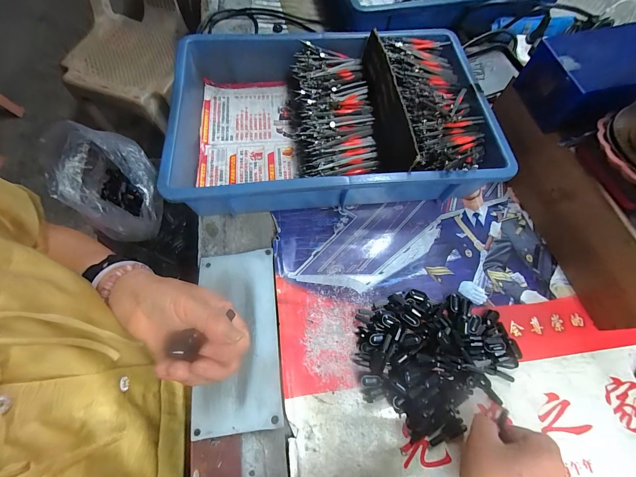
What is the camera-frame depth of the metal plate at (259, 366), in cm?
32.1
